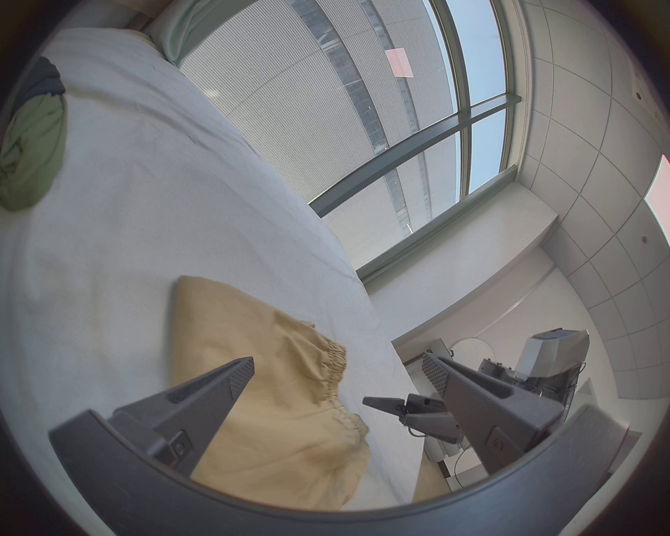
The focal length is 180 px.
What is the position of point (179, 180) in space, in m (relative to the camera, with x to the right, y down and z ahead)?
(-0.243, -0.137, 0.212)

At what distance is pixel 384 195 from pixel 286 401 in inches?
63.90

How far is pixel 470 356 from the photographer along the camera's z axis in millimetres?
1897

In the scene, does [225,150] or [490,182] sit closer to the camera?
[225,150]

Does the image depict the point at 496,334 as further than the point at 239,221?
Yes

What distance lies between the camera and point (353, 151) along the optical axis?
1.17 meters

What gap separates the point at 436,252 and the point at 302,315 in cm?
193.8

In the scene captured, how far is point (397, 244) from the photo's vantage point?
1.89 meters

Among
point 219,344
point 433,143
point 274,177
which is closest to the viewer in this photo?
point 219,344

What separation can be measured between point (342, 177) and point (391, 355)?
4.120ft

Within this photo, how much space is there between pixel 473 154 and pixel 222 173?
232.6 cm

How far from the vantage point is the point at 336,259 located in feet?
3.16

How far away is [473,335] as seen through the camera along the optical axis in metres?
1.94

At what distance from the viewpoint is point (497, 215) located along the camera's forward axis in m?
1.65

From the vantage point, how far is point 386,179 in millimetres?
1380

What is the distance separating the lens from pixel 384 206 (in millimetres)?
1601

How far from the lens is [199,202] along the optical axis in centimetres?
24.0

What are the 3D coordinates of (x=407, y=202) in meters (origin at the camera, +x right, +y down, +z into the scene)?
(0.724, -0.657, 1.679)

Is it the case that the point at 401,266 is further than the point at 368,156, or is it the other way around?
the point at 401,266

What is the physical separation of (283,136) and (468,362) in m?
3.05

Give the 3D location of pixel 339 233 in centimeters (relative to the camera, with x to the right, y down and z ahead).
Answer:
(4.6, -32.5, 167.4)

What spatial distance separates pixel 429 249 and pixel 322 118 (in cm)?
164.9

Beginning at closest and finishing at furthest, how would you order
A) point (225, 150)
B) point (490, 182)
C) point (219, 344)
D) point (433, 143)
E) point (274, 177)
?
point (219, 344)
point (225, 150)
point (274, 177)
point (433, 143)
point (490, 182)
